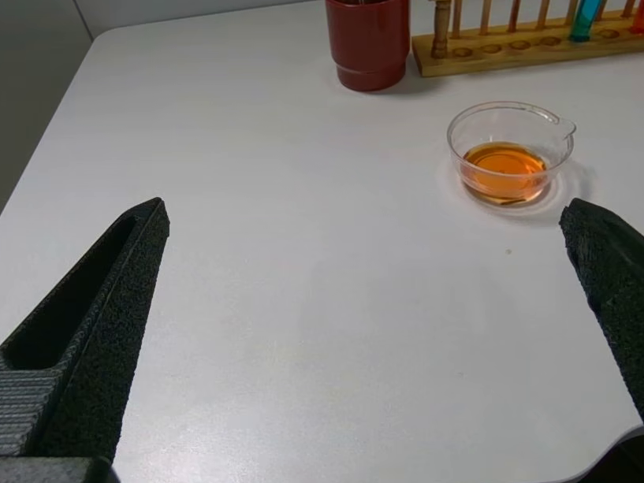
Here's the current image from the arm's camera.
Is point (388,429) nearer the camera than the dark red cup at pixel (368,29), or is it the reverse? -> Should be point (388,429).
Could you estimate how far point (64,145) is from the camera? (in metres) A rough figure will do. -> Somewhere near 0.49 m.
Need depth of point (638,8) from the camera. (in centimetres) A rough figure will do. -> The depth is 47 cm.
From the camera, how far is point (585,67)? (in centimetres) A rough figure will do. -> Looks like 48 cm.
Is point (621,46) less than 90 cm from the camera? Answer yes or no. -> Yes
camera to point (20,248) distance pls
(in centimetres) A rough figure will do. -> It's about 41 cm away.
